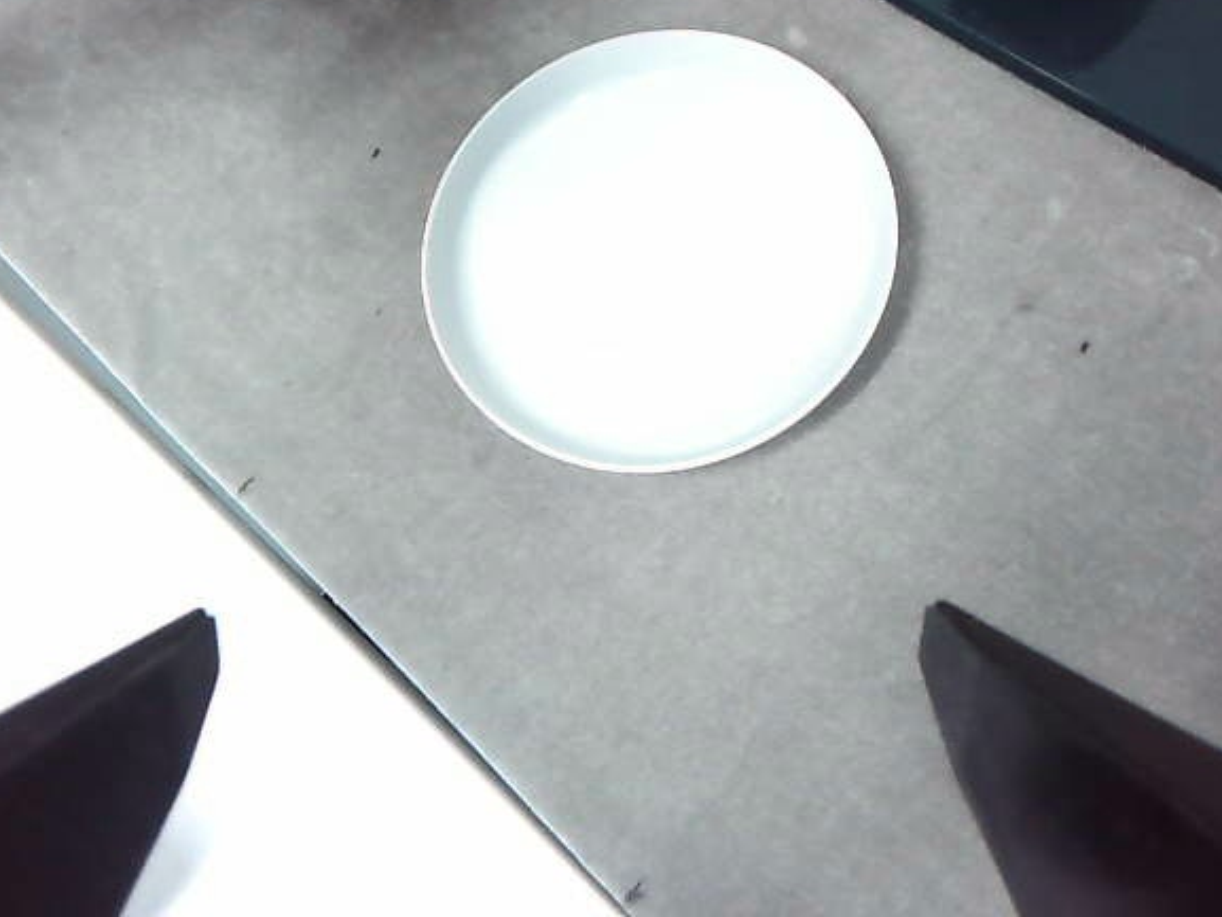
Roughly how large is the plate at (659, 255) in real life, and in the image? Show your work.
True size ≈ 18.7 cm
Edges: (491, 419), (828, 82)
Apparent size = sqrt((828 - 491)^2 + (419 - 82)^2) = 477 px
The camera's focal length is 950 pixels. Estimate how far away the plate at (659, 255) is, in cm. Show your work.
Depth = focal length * true size / apparent size = 950 * 18.7 / 477 = 37.2 cm
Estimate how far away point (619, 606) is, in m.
0.36
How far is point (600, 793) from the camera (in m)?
0.34
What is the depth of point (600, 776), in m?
0.34
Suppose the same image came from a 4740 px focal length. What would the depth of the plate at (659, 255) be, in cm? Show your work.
Depth = focal length * true size / apparent size = 4740 * 18.7 / 477 = 185.8 cm
